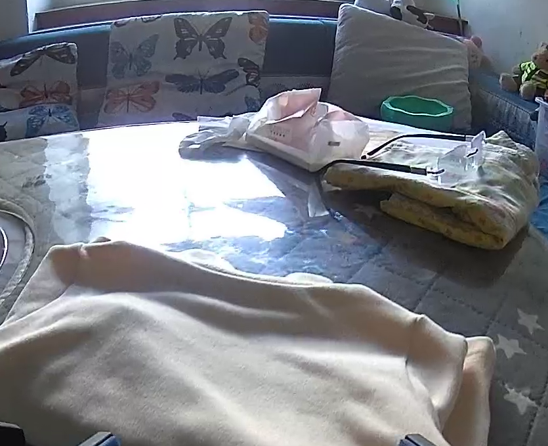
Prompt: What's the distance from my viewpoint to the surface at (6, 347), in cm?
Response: 22 centimeters

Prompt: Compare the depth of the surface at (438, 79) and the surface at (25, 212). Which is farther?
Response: the surface at (438, 79)

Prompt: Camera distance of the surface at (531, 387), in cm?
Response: 26 centimeters

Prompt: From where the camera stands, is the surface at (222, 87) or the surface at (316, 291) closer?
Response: the surface at (316, 291)

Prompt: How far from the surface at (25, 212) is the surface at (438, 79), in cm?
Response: 185 centimeters

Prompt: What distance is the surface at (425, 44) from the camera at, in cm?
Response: 195 centimeters

